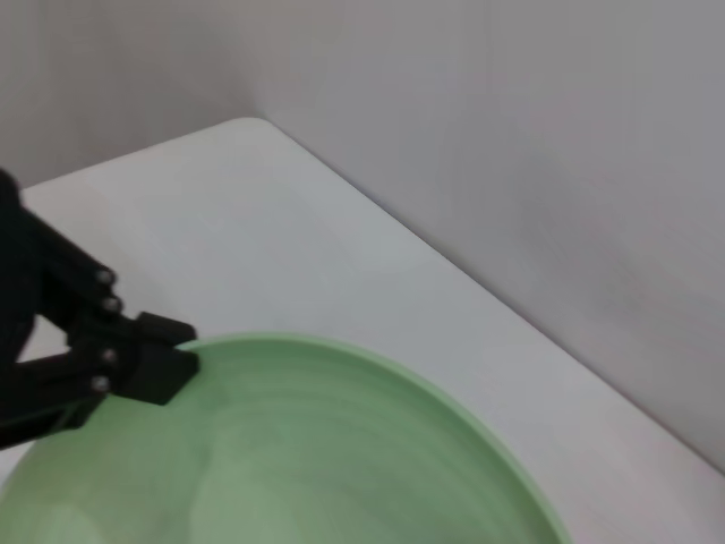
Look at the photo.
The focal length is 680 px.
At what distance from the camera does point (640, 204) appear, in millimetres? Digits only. 382
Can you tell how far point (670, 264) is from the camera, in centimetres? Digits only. 38.6
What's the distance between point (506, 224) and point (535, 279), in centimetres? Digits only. 4.3
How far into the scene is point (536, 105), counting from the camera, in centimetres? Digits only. 40.6
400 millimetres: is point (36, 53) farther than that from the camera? Yes.
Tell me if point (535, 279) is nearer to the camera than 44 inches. Yes.
